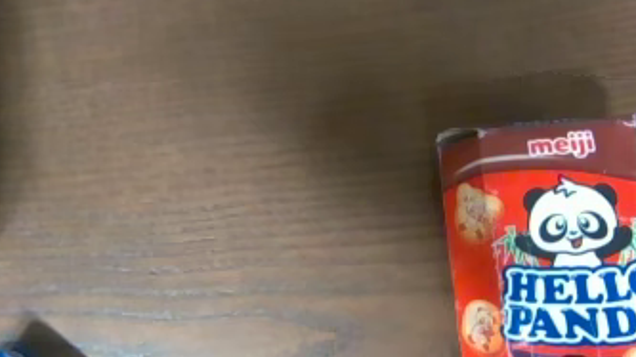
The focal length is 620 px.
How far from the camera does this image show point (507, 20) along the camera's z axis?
0.294 meters

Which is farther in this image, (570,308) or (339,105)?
(339,105)

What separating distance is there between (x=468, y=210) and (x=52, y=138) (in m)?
0.183

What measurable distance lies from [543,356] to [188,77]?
0.184m

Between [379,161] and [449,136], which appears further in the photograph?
[379,161]

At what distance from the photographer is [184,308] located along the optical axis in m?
0.264

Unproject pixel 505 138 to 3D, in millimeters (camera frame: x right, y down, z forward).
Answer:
(68, -15, 239)

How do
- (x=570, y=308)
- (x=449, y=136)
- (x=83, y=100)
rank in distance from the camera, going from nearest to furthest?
(x=570, y=308) < (x=449, y=136) < (x=83, y=100)

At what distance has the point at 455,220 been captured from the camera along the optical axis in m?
0.251

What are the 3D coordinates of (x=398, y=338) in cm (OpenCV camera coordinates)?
(3.3, 6.8, 26.7)

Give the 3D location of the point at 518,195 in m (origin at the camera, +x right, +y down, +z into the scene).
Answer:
(0.072, 0.006, 0.236)

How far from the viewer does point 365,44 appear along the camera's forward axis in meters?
0.289

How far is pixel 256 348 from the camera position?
263 mm

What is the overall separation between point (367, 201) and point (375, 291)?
0.127 feet

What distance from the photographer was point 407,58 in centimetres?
28.9

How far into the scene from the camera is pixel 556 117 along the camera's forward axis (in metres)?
0.288

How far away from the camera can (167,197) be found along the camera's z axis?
271 millimetres

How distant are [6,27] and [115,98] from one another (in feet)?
0.215

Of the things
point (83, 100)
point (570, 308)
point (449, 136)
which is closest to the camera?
point (570, 308)

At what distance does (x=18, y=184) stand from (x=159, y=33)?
96 mm

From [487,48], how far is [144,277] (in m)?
0.185

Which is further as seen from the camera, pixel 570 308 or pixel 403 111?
pixel 403 111

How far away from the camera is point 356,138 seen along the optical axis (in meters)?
0.281
